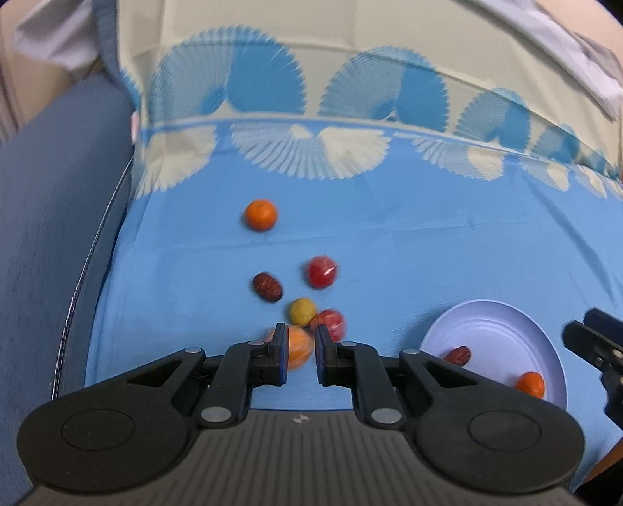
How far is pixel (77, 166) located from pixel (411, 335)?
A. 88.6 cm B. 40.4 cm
B. 40.4 cm
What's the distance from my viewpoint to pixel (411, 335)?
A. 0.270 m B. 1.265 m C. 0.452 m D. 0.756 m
A. 0.270 m
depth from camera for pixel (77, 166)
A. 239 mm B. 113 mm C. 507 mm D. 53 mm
A. 239 mm
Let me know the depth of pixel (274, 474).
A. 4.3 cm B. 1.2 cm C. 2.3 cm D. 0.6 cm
A. 4.3 cm
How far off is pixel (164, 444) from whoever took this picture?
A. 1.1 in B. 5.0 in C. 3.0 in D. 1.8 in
D. 1.8 in
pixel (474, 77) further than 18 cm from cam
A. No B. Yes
B. Yes
